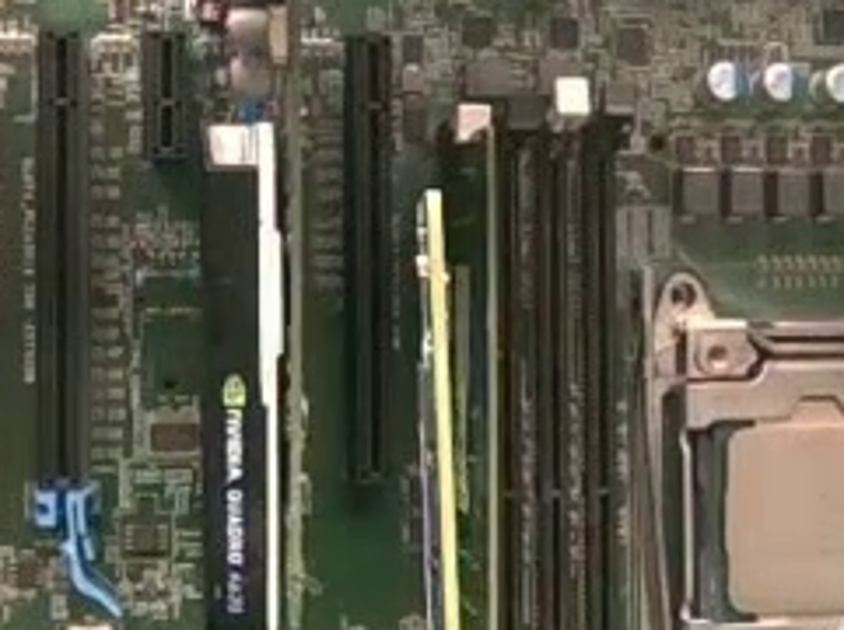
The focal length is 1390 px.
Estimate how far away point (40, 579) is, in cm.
27.6
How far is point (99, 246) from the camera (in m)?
0.279
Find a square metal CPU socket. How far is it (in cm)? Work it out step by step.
Location: (814, 516)
Edge pixels: (822, 400), (822, 614)
Apparent size = 614 - 400 = 214 px
Actual size ~ 4.5 cm
Depth = focal length * actual size / apparent size = 1390 * 4.5 / 214 = 29.2 cm
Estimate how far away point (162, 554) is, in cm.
27.9
